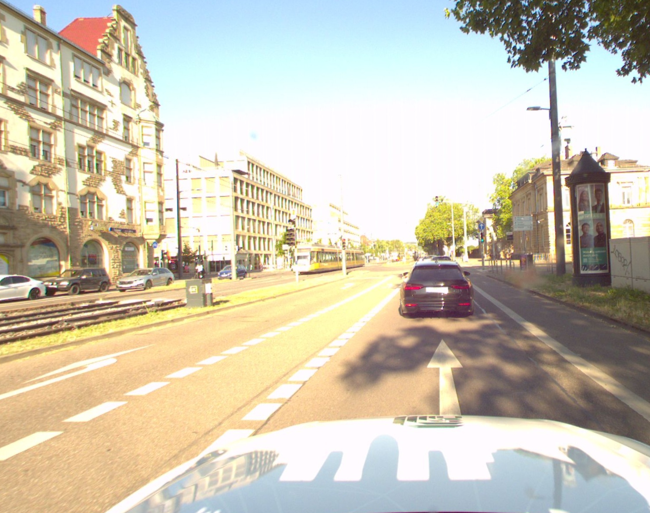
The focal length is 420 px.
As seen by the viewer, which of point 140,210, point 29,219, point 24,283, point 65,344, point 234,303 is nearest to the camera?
point 65,344

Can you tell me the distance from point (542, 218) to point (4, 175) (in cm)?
4850

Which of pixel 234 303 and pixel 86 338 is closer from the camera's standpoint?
pixel 86 338

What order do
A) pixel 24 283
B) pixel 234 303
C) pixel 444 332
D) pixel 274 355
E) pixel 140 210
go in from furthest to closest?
pixel 140 210 → pixel 24 283 → pixel 234 303 → pixel 444 332 → pixel 274 355

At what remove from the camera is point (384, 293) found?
17.1 m

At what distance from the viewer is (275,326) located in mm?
10098

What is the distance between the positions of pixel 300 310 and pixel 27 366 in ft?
20.4

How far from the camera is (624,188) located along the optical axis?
150 feet

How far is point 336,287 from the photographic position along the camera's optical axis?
73.2 feet

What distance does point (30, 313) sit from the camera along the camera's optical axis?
18.5m

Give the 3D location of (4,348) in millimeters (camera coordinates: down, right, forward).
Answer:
(1639, -5535, 9184)

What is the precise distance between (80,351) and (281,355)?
3.65 m

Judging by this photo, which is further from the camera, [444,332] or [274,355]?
[444,332]

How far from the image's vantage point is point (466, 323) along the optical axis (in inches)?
354

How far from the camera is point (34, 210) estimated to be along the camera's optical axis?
1348 inches

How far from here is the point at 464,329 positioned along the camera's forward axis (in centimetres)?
821

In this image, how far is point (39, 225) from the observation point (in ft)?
112

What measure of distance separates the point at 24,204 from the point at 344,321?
100ft

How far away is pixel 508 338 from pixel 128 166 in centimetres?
4229

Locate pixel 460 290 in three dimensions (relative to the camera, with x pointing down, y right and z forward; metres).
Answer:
(0.81, 3.22, 9.48)

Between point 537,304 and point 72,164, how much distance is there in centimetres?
3632

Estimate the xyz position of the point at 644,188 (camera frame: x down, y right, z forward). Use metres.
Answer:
(-7.87, 36.83, 42.01)

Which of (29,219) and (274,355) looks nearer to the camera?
(274,355)
